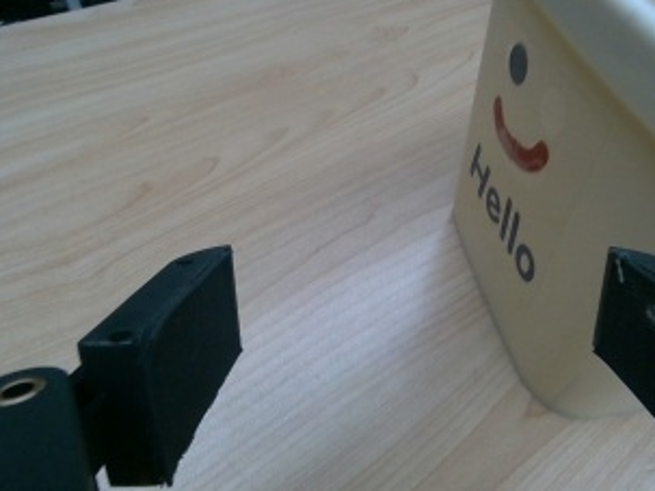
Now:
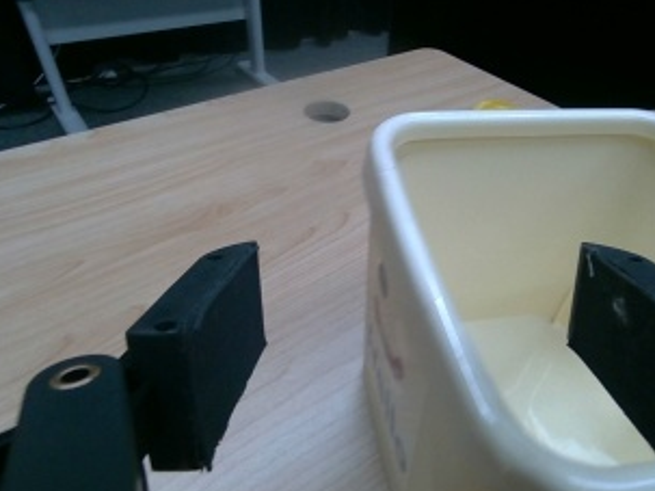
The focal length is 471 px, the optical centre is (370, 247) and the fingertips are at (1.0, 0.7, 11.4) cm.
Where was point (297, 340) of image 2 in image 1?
[381, 188]
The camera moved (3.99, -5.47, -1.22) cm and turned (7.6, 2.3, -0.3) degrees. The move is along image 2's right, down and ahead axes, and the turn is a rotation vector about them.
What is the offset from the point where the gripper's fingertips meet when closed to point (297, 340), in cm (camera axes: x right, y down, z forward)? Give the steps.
Same point in image 1: (381, 188)
Lens distortion: small
Without the rotation = (381, 188) rotated by (-7.6, -2.3, 0.3) degrees = (362, 251)
Shift in y = 251 − 340 = -89 px
Pixels from centre = 251 − 247 = 4 px
Depth = (focal length × move down − pixels from centre × move ahead) ÷ shift = (471 × (-5.47) − 4 × (-1.22)) ÷ (-89) = (-2576.37 − (-4.88)) ÷ (-89) = -2571.49 ÷ (-89) = 28.9 cm
Right of the camera = (x − centre x) × depth ÷ focal length = (297 − 370) × 28.9 ÷ 471 = -4.5 cm
Down from the camera = (y − centre y) × depth ÷ focal length = (340 − 247) × 28.9 ÷ 471 = 5.7 cm
Offset = (right, down, depth) − fingertips = (-4.5, 5.7, 28.9) − (1.0, 0.7, 11.4) = (-5.5, 5.0, 17.5) cm
Would the fingertips close on that exact spot? no
